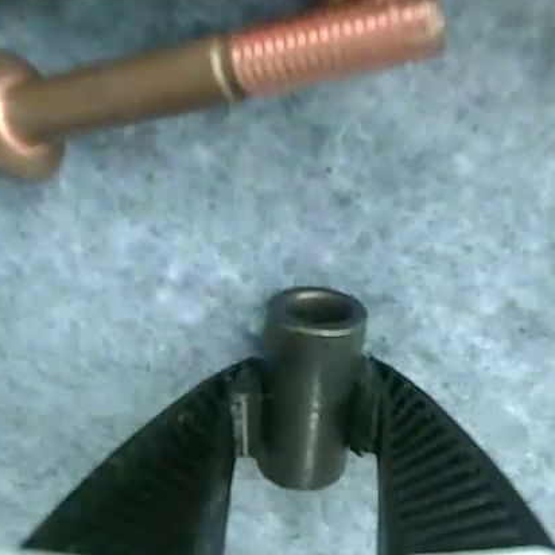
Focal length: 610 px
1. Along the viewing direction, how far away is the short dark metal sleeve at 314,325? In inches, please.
Depth: 4.0 in.
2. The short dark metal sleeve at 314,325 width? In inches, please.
Roughly 0.7 in.
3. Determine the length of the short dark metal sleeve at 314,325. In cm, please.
It's about 3.9 cm long.
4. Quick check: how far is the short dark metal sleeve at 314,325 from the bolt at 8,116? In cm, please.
It comes to 5.6 cm.
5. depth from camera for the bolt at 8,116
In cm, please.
Its depth is about 9.0 cm.
